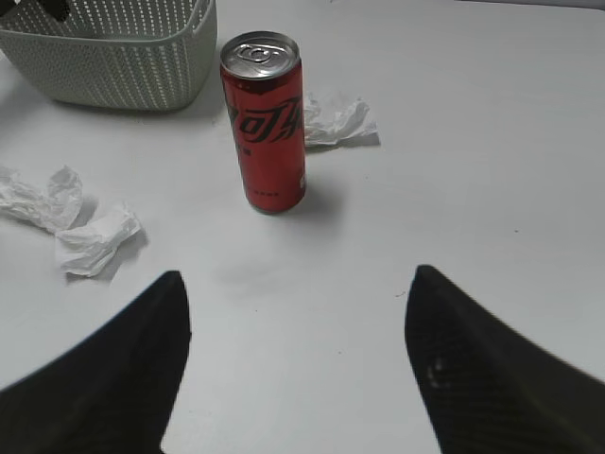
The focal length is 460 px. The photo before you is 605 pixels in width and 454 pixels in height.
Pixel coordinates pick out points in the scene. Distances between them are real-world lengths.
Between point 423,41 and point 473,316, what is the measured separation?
52.5 centimetres

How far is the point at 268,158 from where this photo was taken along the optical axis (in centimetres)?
34.9

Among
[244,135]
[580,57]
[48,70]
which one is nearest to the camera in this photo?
[244,135]

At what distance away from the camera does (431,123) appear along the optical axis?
0.47 metres

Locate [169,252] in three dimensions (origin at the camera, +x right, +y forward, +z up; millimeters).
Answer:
(-110, 379, -35)

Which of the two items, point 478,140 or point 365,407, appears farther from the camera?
point 478,140

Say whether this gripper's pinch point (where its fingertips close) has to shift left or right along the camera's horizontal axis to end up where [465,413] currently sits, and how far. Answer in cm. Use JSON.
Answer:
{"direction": "right", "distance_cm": 3.2}

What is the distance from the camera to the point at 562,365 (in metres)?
0.08

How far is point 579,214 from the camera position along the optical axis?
39.4 cm

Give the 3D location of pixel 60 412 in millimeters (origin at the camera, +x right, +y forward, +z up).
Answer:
(-33, 63, -27)

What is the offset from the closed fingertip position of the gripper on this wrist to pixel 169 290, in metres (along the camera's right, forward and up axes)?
(-0.029, -0.018, 0.007)

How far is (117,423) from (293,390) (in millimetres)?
251

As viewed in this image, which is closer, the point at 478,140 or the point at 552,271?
the point at 552,271

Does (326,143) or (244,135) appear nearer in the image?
(244,135)

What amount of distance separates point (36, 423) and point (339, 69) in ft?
1.67

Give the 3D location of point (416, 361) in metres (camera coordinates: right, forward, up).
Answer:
(0.028, 0.115, -0.037)

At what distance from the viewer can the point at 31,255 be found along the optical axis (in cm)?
38.0

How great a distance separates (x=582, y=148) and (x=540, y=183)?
68 millimetres

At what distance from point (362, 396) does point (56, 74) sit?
0.39 meters

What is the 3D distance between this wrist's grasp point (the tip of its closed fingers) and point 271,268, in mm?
249

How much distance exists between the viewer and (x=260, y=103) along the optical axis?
0.31 metres

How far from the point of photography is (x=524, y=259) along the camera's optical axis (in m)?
0.37

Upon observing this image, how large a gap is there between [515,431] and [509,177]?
38.9 centimetres

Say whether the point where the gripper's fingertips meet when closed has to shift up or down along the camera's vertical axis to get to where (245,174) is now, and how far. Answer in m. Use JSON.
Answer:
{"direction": "up", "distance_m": 0.054}

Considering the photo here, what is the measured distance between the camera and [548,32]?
0.56m

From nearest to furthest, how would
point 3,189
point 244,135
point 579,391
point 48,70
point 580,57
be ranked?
point 579,391, point 244,135, point 3,189, point 48,70, point 580,57

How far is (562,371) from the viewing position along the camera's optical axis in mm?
75
